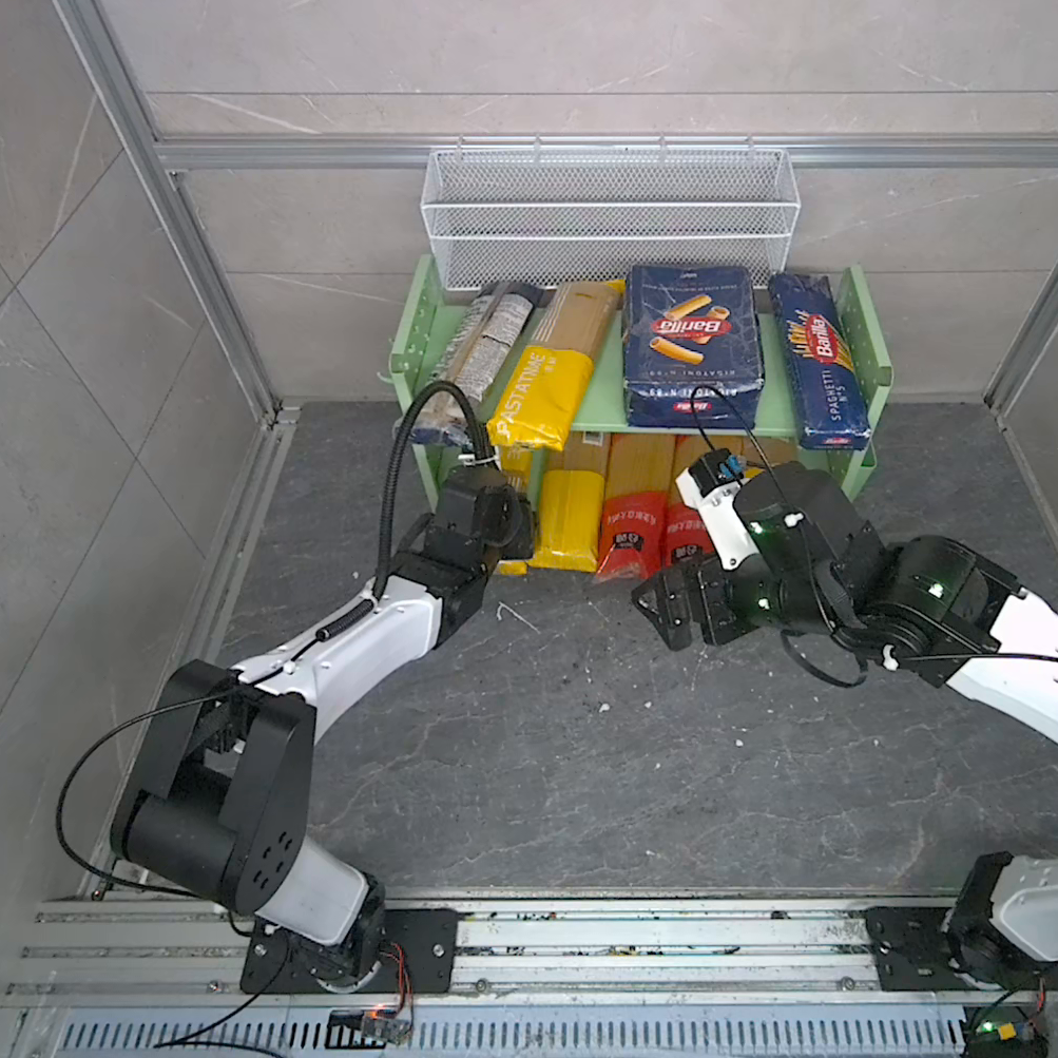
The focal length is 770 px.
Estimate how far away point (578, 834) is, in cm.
82.5
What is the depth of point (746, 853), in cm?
81.1
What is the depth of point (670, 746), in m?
0.886
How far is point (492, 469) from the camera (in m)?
0.778
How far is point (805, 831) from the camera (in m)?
0.825
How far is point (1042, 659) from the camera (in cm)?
44.3
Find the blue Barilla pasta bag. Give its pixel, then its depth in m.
(691, 337), 0.827 m
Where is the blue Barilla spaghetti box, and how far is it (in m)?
(822, 365), 0.832 m
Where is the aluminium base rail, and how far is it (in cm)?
(785, 941), 76.5 cm
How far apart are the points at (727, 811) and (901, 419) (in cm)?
67.6
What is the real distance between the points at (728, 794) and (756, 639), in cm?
19.6
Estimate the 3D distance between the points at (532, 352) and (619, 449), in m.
0.190
